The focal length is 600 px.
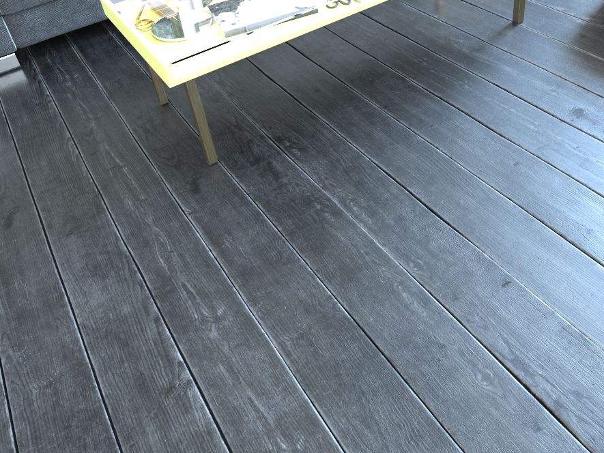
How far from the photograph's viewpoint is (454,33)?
2.14 m

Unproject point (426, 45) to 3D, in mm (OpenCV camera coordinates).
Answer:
(449, -650, 2105)

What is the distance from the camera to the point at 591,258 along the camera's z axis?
1.36 meters

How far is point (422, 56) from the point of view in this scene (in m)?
2.05

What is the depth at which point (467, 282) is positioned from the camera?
53.3 inches

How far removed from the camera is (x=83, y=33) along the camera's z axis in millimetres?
2578

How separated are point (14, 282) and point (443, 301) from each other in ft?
3.46

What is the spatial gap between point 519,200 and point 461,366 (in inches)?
19.8

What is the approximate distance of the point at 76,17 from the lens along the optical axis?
239 cm

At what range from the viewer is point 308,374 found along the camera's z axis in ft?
4.11

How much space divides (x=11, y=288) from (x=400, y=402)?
990 mm

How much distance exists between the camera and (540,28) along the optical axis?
208cm

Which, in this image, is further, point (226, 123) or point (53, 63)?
point (53, 63)

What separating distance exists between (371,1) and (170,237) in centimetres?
85

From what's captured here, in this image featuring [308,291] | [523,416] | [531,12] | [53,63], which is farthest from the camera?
[53,63]

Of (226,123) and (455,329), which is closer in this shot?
(455,329)

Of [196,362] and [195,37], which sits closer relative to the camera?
[196,362]

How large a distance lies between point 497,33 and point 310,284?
128cm

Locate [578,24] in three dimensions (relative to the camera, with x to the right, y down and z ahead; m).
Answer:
(0.98, -0.71, 2.06)

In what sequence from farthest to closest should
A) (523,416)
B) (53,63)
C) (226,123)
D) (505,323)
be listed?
(53,63)
(226,123)
(505,323)
(523,416)

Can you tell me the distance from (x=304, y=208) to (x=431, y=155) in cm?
40

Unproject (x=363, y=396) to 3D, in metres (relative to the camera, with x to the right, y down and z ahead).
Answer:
(0.12, 0.32, 1.20)

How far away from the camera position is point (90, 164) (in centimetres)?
186
